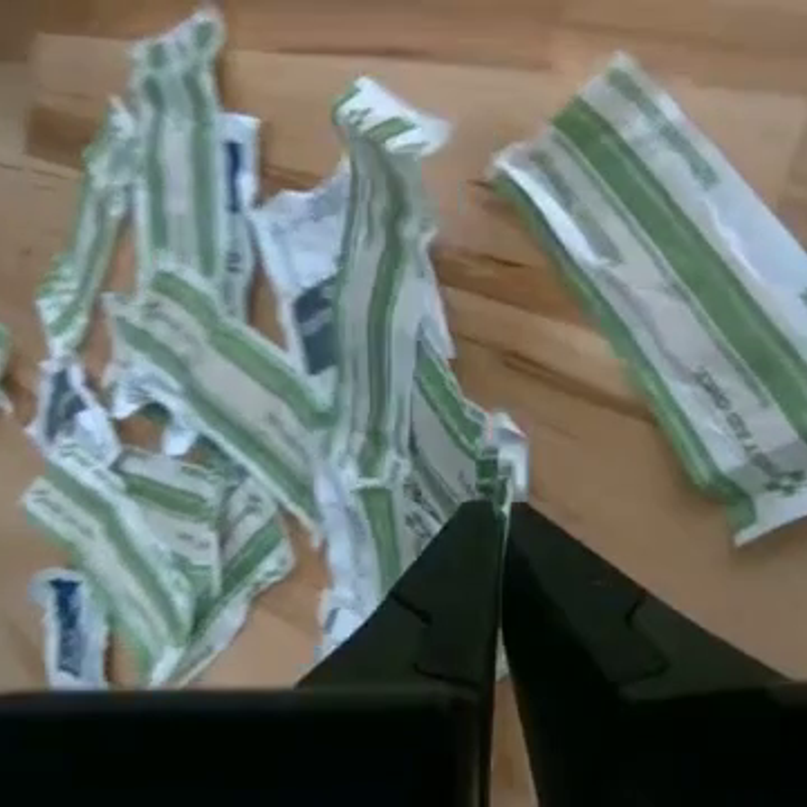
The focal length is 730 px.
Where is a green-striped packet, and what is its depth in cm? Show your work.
Location: (803, 418)
Edge pixels: (628, 367), (798, 247)
Apparent size = √((798 - 628)² + (367 - 247)²) = 208 px
True size ≈ 3.3 cm
Depth = focal length · true size / apparent size = 730 · 3.3 / 208 = 11.6 cm
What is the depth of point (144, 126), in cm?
21.9
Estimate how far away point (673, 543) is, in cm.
12.6
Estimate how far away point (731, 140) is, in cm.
11.8
